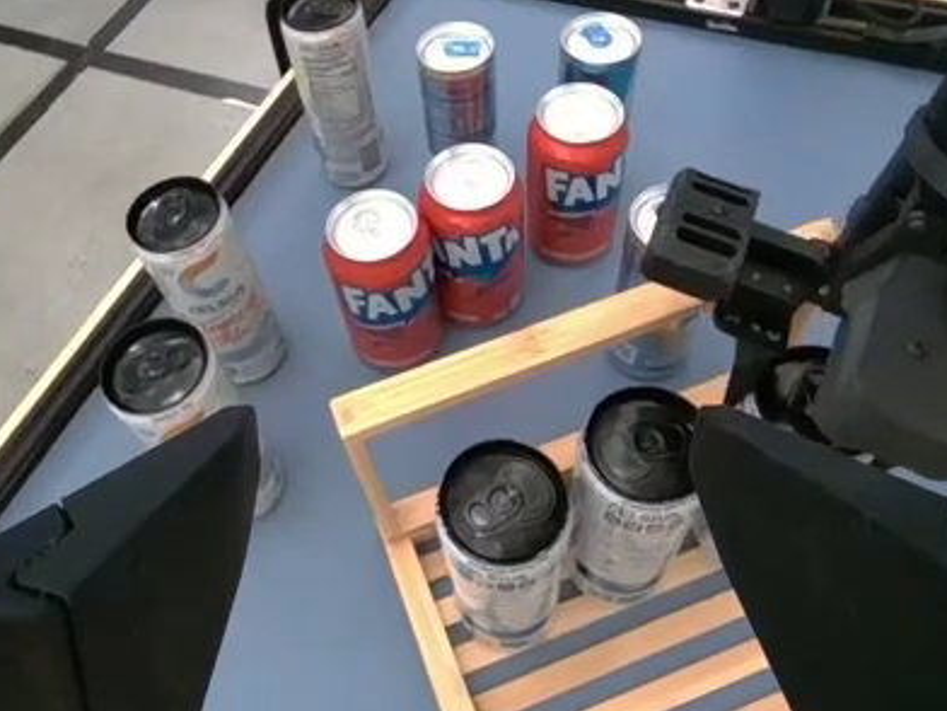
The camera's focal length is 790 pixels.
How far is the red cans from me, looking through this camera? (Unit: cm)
It's about 46.1 cm away.

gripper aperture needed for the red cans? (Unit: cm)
Approximately 5.7 cm.

